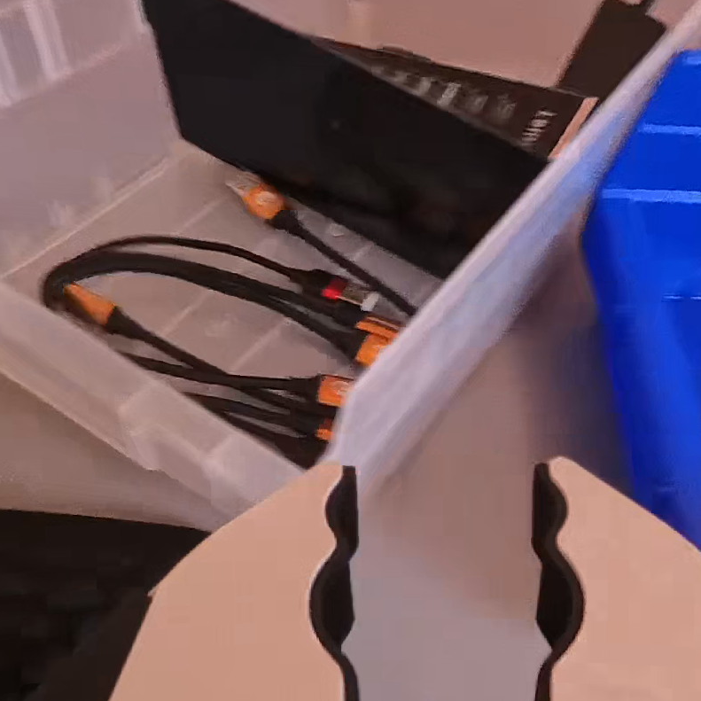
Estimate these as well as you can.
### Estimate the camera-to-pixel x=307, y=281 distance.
31.6 cm

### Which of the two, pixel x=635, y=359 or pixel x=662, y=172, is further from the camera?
pixel x=662, y=172

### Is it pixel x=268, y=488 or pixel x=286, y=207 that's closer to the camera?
pixel x=268, y=488

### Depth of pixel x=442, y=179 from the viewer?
28.5 cm

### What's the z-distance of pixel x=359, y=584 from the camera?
24.0 cm

